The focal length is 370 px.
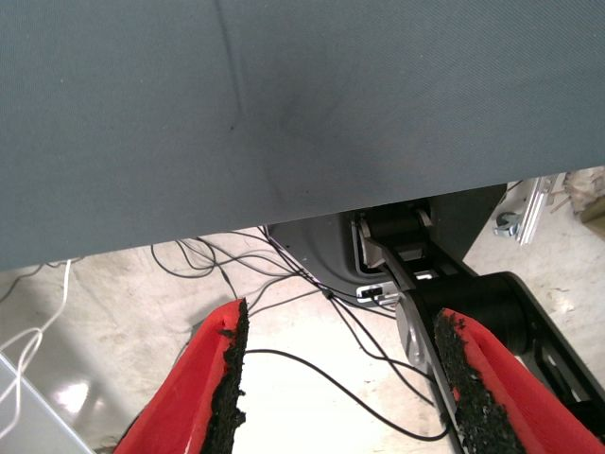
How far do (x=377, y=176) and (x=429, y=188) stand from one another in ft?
0.123

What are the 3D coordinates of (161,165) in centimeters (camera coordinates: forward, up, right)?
(21.4, 3.9, -8.6)

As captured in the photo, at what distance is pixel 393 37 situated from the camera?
0.193m

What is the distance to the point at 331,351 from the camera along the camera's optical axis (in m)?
1.712

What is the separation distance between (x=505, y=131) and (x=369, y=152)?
0.087 m

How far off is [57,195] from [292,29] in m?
0.165

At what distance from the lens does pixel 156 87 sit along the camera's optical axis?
19.2 cm

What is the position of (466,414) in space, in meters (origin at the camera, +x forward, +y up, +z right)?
(0.077, -0.038, 0.033)

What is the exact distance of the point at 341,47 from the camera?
19.3 centimetres

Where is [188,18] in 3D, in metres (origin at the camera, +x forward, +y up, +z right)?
(0.178, 0.104, -0.059)

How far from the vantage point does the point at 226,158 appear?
0.711ft

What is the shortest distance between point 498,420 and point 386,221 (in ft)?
2.819

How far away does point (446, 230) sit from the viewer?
3.289 ft

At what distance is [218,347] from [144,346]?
5.640 ft

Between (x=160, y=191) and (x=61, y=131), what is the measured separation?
5.9cm

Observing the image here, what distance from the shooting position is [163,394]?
6.5 centimetres

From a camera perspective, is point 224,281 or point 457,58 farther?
point 224,281

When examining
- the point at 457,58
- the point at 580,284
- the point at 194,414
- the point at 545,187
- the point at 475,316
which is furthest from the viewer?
the point at 580,284

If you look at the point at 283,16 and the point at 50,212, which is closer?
the point at 283,16

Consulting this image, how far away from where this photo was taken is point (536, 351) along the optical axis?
497 millimetres

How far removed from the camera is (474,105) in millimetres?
217

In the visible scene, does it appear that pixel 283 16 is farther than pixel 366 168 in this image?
No

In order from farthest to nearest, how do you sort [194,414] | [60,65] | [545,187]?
[545,187]
[60,65]
[194,414]
